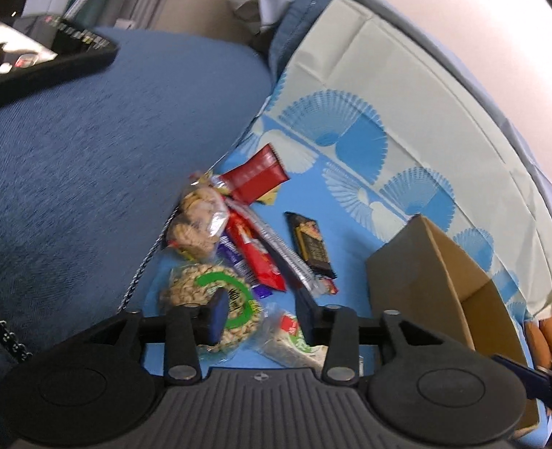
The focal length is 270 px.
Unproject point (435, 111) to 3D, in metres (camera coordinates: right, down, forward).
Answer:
(0.413, -0.289, 0.563)

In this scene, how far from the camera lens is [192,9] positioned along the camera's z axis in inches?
24.53

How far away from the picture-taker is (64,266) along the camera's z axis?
0.080 m

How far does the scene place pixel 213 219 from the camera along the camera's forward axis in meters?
0.254

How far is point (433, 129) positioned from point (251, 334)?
25.66 inches

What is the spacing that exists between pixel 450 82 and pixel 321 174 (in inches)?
17.87

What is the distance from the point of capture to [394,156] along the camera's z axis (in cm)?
61.5

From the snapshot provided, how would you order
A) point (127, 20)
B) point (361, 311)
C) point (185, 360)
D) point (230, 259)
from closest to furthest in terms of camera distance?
point (185, 360) < point (230, 259) < point (361, 311) < point (127, 20)

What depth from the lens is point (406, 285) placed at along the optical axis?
0.330m

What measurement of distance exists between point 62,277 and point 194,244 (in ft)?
0.522

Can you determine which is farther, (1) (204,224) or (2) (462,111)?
(2) (462,111)

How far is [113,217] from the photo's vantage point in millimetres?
111

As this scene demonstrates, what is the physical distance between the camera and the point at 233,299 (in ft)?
0.757

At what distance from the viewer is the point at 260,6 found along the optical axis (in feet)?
1.572

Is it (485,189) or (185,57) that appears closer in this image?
(185,57)

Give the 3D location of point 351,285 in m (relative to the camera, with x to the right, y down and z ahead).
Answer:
(0.115, 0.091, 0.390)

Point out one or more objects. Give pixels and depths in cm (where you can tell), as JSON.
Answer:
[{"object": "green ring", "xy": [247, 293]}, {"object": "red packet", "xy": [255, 255], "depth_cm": 27.9}, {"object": "dark bar", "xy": [310, 244], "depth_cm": 37.2}, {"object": "red pouch", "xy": [255, 175], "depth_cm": 36.0}, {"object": "blue patterned cloth", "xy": [343, 189], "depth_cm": 61.9}]

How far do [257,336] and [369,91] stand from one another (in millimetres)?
575
